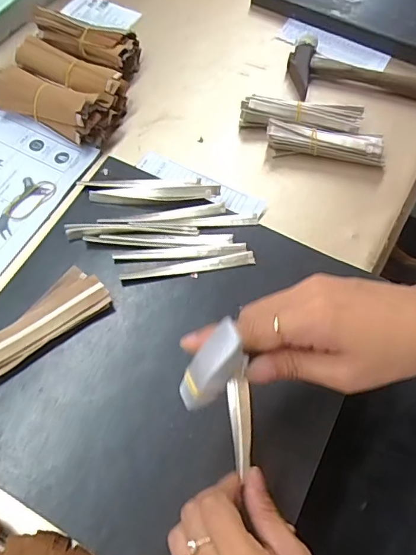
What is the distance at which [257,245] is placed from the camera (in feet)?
1.425

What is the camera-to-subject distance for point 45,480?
34.9 cm

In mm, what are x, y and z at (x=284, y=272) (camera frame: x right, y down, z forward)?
(70, -4, 427)

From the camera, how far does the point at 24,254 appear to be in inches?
17.56

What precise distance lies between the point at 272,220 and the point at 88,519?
1.019 feet

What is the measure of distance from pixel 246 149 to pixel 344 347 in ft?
1.074

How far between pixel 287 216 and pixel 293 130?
0.097m

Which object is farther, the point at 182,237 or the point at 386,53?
the point at 386,53

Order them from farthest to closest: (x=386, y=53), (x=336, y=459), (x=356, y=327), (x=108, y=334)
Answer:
(x=386, y=53) > (x=336, y=459) > (x=108, y=334) > (x=356, y=327)

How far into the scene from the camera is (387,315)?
0.856 ft

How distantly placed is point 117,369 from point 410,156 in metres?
0.392

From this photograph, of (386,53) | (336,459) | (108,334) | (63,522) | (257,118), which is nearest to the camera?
(63,522)

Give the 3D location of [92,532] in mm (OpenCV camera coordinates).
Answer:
(-83, 183, 337)

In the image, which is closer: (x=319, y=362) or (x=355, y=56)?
(x=319, y=362)

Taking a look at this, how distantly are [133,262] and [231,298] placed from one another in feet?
0.314

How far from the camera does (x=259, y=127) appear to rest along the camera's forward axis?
1.717 ft

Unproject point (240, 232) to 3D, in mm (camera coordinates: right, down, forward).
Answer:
(31, -42, 437)

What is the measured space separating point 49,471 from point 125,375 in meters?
0.088

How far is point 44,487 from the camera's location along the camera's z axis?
0.347 metres

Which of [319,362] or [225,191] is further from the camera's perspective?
[225,191]

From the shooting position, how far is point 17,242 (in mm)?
454

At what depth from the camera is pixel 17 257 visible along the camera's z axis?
0.445m

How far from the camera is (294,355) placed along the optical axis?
27.1 centimetres
